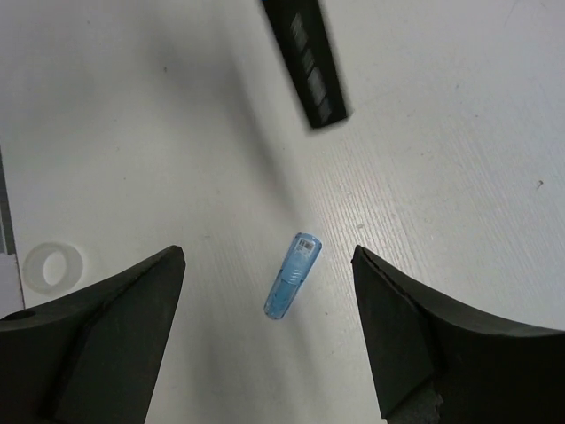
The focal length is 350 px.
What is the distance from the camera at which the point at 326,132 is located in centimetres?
36.1

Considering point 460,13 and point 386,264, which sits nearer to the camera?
point 386,264

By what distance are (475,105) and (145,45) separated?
369 mm

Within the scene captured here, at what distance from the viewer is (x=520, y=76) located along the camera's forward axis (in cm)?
35.3

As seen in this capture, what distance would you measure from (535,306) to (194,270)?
1.049ft

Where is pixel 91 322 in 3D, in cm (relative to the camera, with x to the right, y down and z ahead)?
(-4.3, 2.5, 7.7)

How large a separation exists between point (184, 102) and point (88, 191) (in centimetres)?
14.2

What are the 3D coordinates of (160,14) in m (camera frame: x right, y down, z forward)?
(-0.144, -0.232, 0.408)

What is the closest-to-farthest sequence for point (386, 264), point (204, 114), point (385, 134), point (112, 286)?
point (112, 286), point (386, 264), point (385, 134), point (204, 114)

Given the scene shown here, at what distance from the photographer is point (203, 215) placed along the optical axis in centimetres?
35.5

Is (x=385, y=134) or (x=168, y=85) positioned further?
(x=168, y=85)

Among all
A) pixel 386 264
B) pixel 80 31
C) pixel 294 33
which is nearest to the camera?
pixel 386 264

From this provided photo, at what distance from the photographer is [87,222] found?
36.6 cm

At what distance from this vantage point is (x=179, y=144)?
373 mm

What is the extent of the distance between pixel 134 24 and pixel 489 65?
15.68 inches

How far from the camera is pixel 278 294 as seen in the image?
0.322 m

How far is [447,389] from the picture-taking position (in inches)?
2.60

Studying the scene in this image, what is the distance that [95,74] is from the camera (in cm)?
40.0

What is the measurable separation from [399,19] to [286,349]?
1.195 feet

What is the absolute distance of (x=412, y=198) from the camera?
1.113 ft

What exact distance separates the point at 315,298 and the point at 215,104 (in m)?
0.230

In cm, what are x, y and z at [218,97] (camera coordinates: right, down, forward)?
(-7.0, -12.5, 38.0)

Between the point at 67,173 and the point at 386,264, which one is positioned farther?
the point at 67,173
